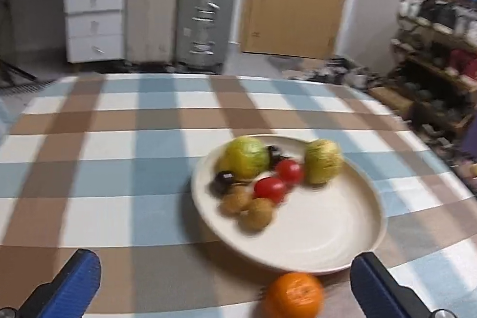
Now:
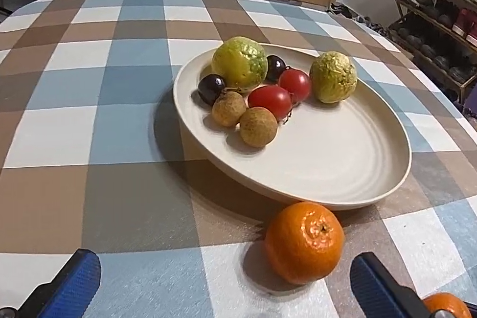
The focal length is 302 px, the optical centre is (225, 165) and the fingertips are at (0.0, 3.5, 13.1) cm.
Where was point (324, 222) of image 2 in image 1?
[308, 286]
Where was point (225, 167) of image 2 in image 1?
[234, 247]
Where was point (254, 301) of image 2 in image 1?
out of view
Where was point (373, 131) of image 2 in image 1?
[355, 204]
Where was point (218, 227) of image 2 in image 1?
[232, 291]
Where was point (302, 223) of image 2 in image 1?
[291, 288]
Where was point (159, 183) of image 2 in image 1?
[185, 260]
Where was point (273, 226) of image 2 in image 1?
[272, 290]
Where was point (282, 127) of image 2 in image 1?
[278, 211]
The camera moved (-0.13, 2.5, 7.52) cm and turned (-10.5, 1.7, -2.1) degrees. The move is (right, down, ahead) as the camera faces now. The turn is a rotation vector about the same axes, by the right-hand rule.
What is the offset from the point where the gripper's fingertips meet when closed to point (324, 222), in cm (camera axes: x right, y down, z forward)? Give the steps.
In image 1: (308, 286)
Lens distortion: too large to triangulate
Estimated depth ≈ 16.3 cm
Right of the camera ≈ 5.7 cm
Down from the camera ≈ 3.3 cm
Offset = (right, down, depth) - fingertips = (5.7, 3.3, 16.3) - (0.0, 3.5, 13.1) = (5.7, -0.2, 3.2) cm
Between the fingers? no
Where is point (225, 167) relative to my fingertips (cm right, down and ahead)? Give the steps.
In image 1: (234, 247)
Lens distortion: too large to triangulate
Estimated depth ≈ 19.7 cm
Right of the camera = (x - centre x) * depth / focal length = (225 - 225) * 19.7 / 302 = 0.0 cm
Down from the camera = (y - centre y) * depth / focal length = (167 - 165) * 19.7 / 302 = 0.1 cm
Offset = (right, down, depth) - fingertips = (0.0, 0.1, 19.7) - (0.0, 3.5, 13.1) = (0.0, -3.4, 6.6) cm
Between the fingers? no
